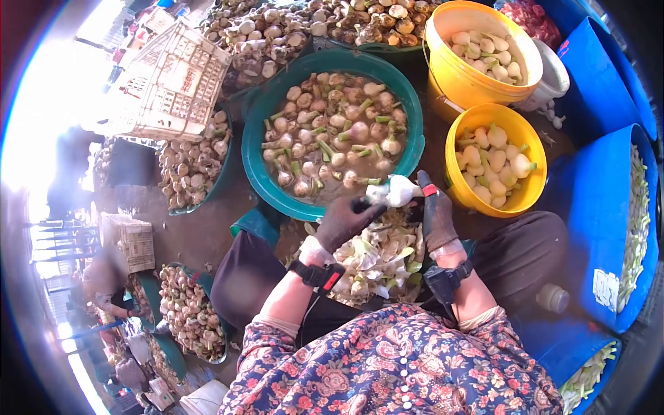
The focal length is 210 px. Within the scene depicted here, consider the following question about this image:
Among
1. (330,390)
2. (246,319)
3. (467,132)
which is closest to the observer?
(330,390)

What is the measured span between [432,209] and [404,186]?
0.205ft

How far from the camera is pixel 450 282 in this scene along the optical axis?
11.95 inches

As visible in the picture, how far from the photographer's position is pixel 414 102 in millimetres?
505

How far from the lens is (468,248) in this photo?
44.5 cm

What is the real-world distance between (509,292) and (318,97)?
2.394 feet

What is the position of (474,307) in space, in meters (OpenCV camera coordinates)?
(0.219, 0.162, 0.293)

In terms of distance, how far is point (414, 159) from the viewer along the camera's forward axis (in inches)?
19.84

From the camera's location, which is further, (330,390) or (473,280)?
(473,280)

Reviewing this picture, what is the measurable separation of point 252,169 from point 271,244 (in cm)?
25.3

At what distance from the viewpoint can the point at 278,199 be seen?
60.4 centimetres

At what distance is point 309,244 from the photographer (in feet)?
1.17

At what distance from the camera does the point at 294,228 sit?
29.63 inches

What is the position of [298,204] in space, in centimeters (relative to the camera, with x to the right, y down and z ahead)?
(-13.9, -2.5, 60.3)

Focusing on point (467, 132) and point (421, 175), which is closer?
point (421, 175)

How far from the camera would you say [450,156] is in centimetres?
41.0

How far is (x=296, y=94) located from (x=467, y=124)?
54.3 centimetres

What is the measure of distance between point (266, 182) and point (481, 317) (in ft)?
2.14

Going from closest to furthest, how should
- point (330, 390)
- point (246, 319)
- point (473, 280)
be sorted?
1. point (330, 390)
2. point (473, 280)
3. point (246, 319)

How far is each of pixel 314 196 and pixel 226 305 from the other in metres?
0.38

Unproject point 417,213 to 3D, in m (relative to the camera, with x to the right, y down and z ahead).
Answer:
(0.135, 0.000, 0.395)

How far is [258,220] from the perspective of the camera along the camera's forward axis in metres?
0.59
